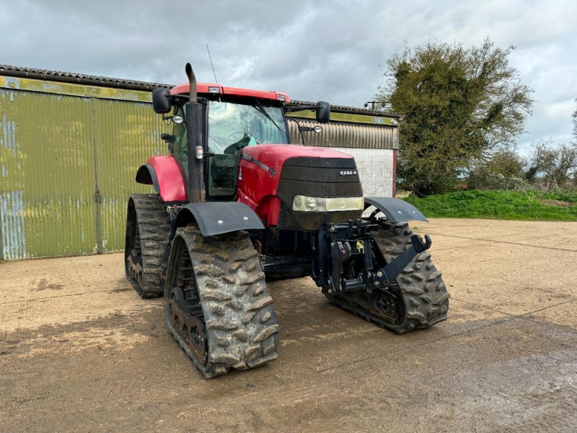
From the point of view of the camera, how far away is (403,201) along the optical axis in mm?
4328

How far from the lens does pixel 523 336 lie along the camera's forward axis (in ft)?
13.3

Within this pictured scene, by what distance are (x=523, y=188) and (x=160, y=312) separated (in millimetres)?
20623

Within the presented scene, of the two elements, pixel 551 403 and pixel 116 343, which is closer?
pixel 551 403

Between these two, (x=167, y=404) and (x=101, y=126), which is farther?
(x=101, y=126)

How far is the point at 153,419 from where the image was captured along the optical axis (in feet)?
8.52

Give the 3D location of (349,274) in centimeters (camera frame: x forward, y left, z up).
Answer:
(406, -59, -57)

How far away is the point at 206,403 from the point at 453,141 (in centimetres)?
2092

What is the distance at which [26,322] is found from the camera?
4.43m

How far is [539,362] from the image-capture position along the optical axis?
11.4 ft

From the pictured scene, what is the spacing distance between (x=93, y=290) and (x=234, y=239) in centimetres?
344

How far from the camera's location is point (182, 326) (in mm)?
3641

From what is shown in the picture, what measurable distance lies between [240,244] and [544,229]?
1192 centimetres

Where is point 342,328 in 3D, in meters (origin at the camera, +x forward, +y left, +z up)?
(4.28, -0.55, -1.14)

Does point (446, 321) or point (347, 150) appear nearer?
point (446, 321)

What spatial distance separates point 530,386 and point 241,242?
238 cm

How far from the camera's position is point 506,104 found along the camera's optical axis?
72.0ft

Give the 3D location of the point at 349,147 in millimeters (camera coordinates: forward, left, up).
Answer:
(12445, -1823, 2046)

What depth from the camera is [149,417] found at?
8.58 feet

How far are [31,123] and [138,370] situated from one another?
21.9 ft

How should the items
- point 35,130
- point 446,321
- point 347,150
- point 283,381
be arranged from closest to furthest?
point 283,381 → point 446,321 → point 35,130 → point 347,150

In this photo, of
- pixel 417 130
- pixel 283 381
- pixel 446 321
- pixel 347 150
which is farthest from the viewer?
pixel 417 130

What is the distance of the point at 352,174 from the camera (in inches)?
143
